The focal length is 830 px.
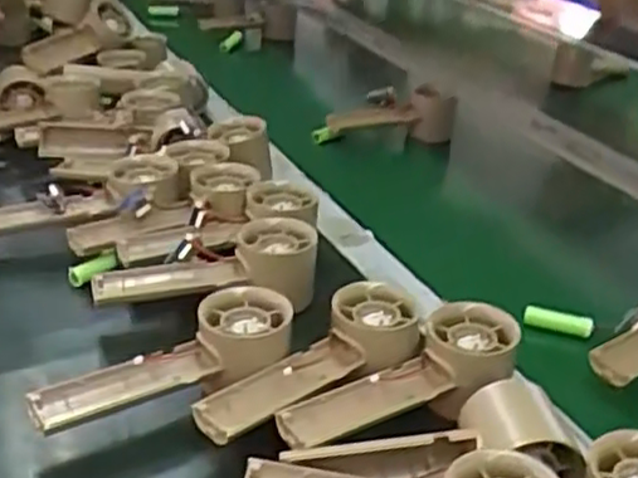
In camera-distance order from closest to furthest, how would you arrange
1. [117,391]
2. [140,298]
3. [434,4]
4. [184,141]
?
[117,391] < [140,298] < [184,141] < [434,4]

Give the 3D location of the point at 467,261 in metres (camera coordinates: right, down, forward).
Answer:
(0.326, 0.048, 1.808)

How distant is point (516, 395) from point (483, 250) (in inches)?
53.60

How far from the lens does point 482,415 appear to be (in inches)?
18.55

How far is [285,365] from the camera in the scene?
50.1 centimetres

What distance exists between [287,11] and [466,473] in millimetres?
1132

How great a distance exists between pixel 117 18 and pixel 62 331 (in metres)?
0.578

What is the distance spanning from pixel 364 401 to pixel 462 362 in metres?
0.065

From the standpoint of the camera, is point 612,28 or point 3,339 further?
point 612,28

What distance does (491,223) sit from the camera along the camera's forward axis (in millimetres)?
1746

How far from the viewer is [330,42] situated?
4.961 feet

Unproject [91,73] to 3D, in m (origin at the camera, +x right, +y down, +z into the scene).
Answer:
(-0.251, -0.183, 0.935)

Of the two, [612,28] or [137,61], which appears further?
[612,28]

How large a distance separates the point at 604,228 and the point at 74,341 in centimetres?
143.4

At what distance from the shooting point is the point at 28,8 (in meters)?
1.286

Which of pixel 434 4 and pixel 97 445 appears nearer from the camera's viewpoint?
pixel 97 445

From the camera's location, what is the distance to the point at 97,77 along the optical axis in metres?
0.938

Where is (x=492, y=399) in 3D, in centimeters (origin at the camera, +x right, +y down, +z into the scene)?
(9.9, 9.1, 46.8)

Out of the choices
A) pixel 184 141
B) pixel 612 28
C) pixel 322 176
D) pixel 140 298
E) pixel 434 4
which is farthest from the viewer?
pixel 434 4

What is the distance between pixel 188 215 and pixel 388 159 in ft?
1.343

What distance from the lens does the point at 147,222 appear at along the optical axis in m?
0.668

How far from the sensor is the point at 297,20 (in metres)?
1.406

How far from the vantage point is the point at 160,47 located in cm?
110.9
